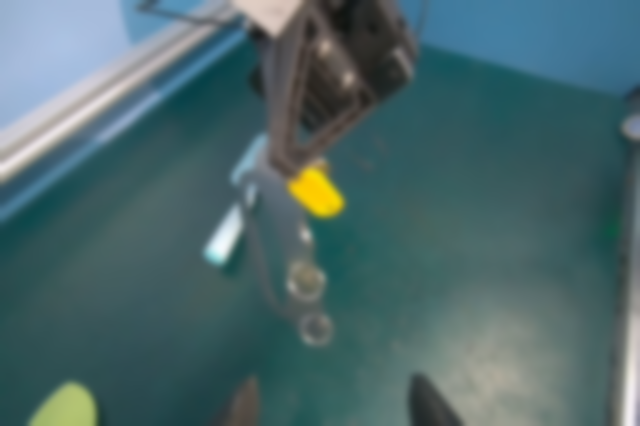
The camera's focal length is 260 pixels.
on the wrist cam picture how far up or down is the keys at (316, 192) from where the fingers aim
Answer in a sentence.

In the end effector's frame, the keys at (316, 192)'s up/down displacement from the approach line is 4.7 centimetres up.

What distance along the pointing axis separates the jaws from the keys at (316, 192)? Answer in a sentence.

The forward distance from the fingertips along the gripper's pointing direction to the keys at (316, 192) is 6.8 centimetres.

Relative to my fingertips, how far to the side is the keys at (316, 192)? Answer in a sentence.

The side-to-side move that centers the gripper on the keys at (316, 192) is 0.5 centimetres left.

